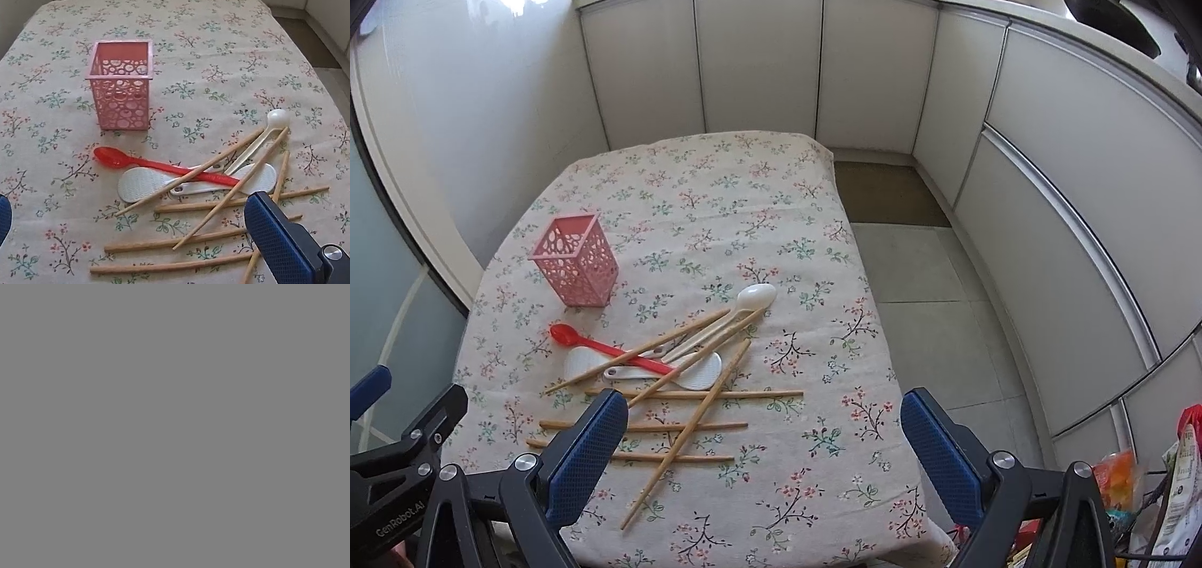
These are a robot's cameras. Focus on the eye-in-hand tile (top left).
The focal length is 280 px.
distance camera the point at <95, 176>
[cm] -> approx. 34.1 cm
Does the point at <154, 131> sit beyond the 96 cm mark from the camera? Yes or no? -> no
Checking: how far is the white spoon at <278, 118> from my camera right now? [cm] -> approx. 41.5 cm
